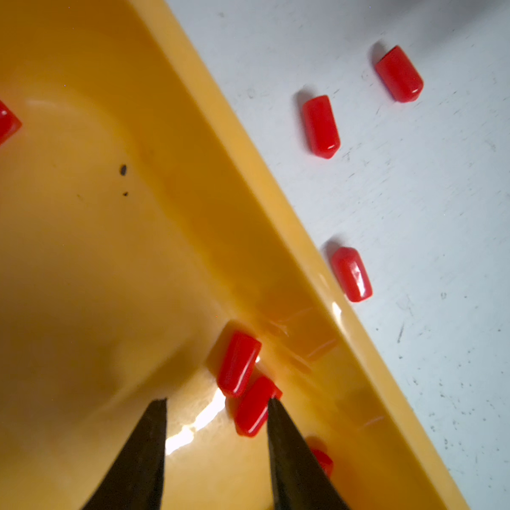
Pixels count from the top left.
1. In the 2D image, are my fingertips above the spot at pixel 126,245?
No.
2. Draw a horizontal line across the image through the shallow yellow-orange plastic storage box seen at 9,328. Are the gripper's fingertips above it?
No.
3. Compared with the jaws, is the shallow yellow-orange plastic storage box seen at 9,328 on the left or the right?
Pretty sure it's left.
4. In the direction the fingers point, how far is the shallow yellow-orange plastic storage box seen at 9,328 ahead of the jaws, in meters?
I'd say 0.018 m.
